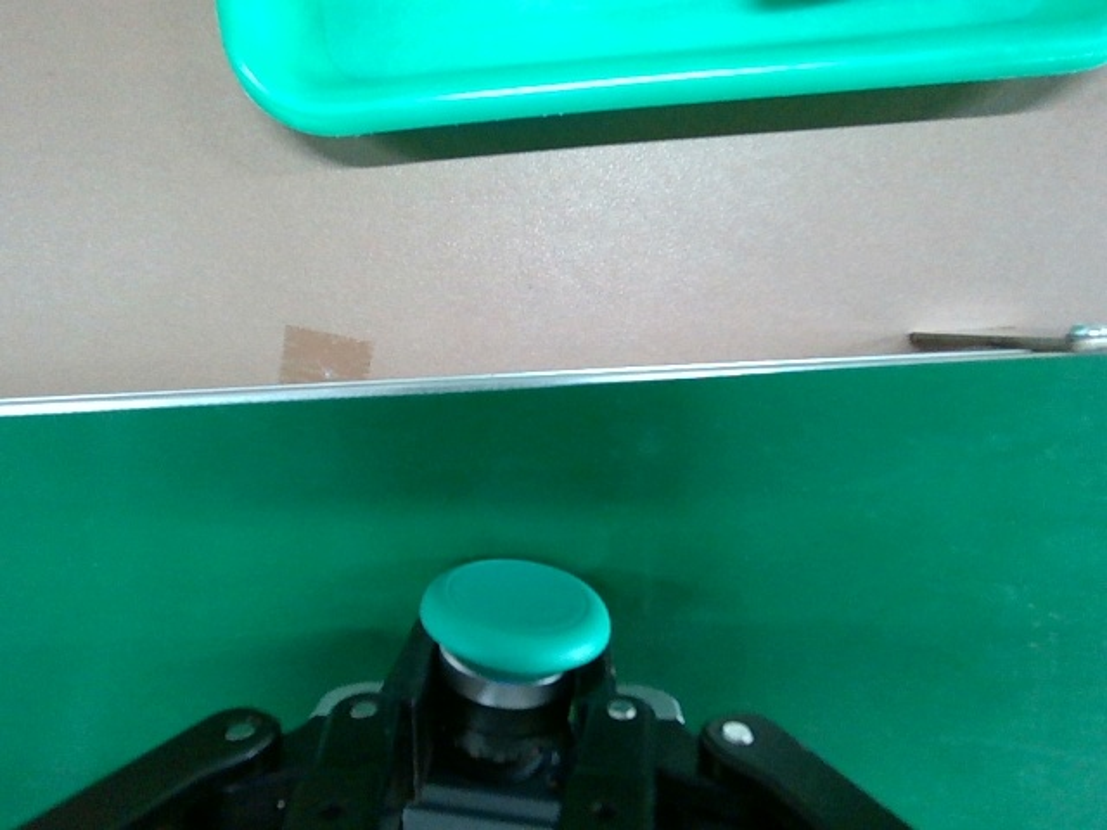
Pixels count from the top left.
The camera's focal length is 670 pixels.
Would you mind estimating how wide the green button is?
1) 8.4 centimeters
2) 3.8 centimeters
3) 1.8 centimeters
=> 2
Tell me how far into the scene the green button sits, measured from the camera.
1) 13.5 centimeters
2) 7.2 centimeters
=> 1
